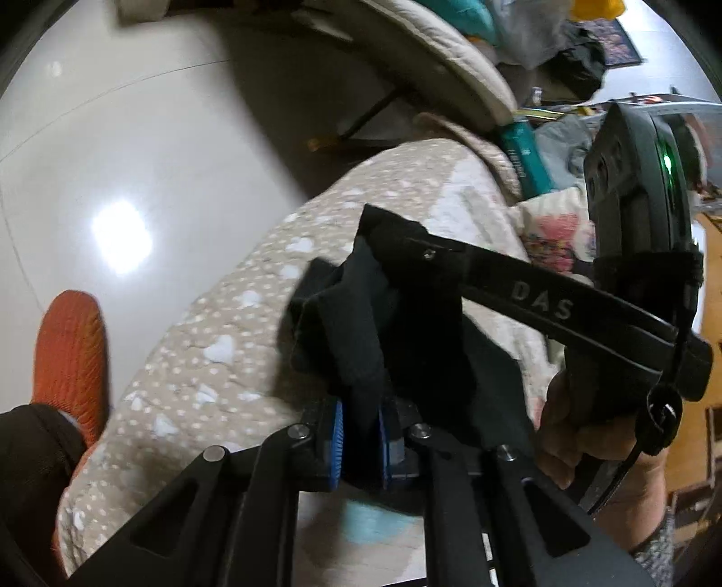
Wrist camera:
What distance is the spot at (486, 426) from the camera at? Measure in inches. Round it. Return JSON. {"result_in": 8}
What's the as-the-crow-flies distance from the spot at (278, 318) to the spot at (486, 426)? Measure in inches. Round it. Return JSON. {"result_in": 8}
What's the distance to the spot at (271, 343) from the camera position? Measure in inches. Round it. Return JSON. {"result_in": 6}
